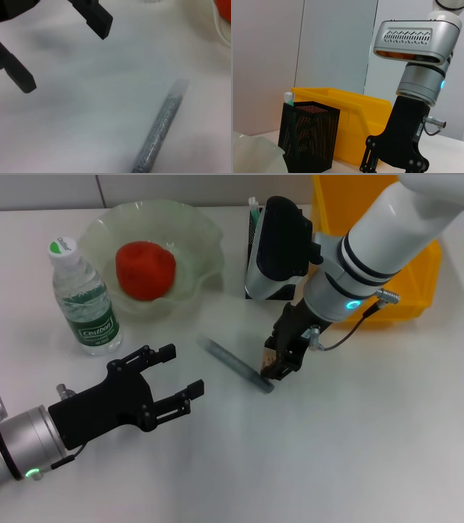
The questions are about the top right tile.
Give the depth of point (426, 139) relative to the camera.
Answer:
67.7 cm
need distance the pen holder at pixel (308, 134) to point (446, 83)
Answer:
66.9 cm
how much behind the pen holder at pixel (308, 134) is point (341, 119)
Answer:
8.3 cm
